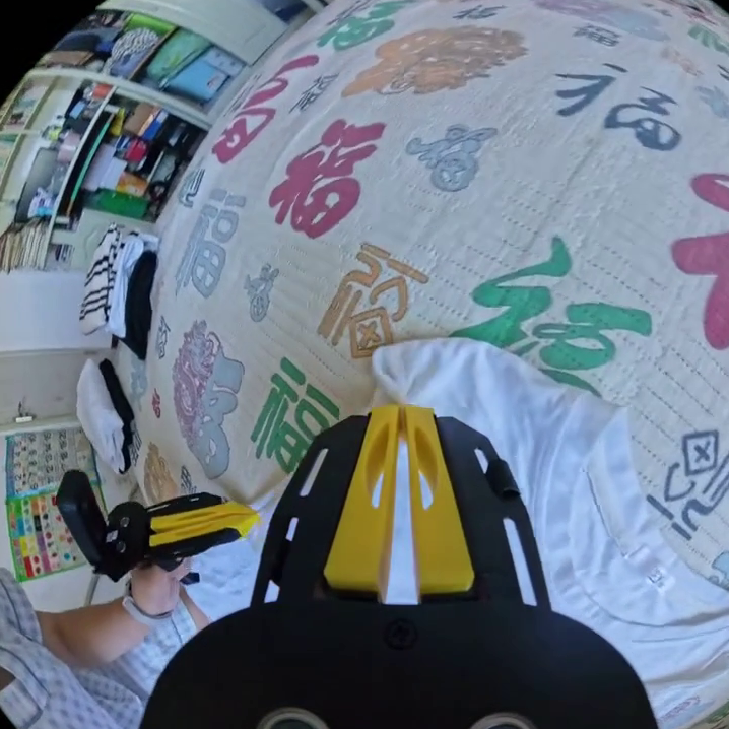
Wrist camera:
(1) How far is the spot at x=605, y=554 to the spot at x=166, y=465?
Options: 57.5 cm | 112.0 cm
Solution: 57.5 cm
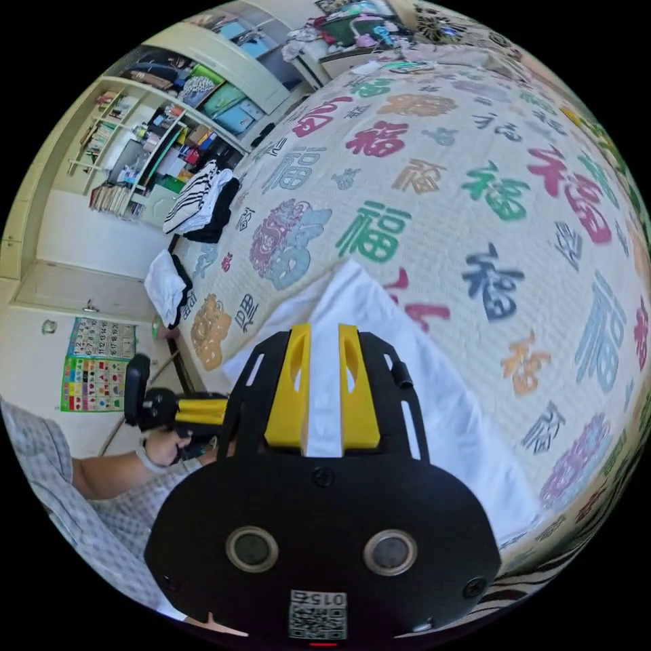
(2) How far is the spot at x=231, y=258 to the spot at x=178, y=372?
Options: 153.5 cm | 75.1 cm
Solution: 153.5 cm
